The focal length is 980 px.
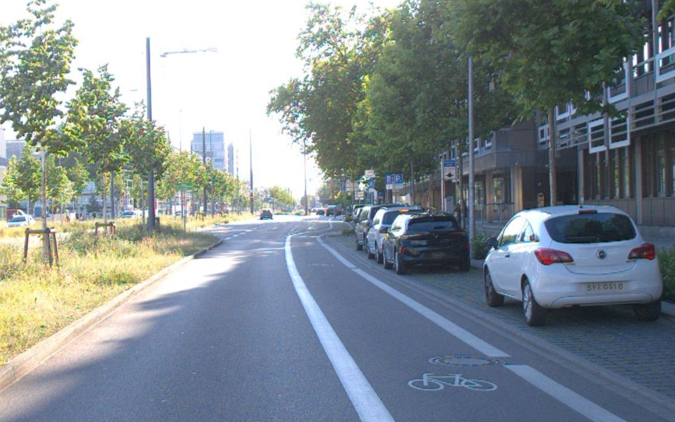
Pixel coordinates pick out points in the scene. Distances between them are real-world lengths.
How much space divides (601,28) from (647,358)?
11.3 m

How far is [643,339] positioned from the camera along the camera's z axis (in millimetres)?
11577

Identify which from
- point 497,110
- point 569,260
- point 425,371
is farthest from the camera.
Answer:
point 497,110

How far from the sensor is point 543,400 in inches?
327

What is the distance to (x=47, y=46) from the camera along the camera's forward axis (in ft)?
68.8

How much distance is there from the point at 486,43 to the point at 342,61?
56.8 meters

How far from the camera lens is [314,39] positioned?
74903 millimetres

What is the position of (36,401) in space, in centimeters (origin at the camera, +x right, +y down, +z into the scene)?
(-248, 150, 792)

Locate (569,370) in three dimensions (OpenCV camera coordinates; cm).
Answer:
(228, 149, 985)

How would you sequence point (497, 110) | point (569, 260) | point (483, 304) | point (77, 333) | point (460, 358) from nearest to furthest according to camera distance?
point (460, 358) < point (77, 333) < point (569, 260) < point (483, 304) < point (497, 110)

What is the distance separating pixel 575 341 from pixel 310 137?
64765mm

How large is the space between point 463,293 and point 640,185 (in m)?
19.7

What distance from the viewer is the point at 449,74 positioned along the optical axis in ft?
99.1

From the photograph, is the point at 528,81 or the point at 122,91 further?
the point at 122,91

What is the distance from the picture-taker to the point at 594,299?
1257cm

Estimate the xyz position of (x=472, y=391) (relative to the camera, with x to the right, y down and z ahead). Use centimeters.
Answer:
(117, 149, 863)

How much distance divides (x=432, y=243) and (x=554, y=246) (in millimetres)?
10761

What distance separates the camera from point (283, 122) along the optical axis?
3124 inches

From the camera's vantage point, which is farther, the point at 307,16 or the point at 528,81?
the point at 307,16

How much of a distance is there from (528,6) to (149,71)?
30984 mm

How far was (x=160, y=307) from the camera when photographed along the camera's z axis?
16081mm

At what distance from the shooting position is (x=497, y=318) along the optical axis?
557 inches

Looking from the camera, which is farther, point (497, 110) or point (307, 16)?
point (307, 16)
